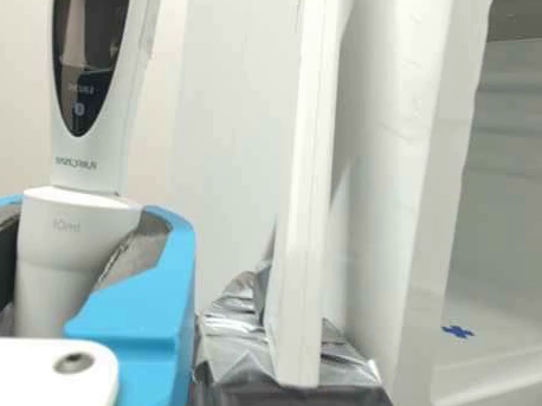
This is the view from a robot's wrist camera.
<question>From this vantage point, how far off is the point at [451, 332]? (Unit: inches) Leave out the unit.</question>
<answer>17.7</answer>
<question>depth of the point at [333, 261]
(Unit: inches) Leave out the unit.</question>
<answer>13.5</answer>
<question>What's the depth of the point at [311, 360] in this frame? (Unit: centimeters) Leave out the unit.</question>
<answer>25.5</answer>
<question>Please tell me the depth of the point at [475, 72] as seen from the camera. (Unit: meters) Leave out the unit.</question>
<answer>0.287</answer>
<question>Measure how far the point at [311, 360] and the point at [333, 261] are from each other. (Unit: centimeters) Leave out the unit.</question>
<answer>9.9</answer>
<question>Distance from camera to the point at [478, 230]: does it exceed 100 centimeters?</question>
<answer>No.</answer>
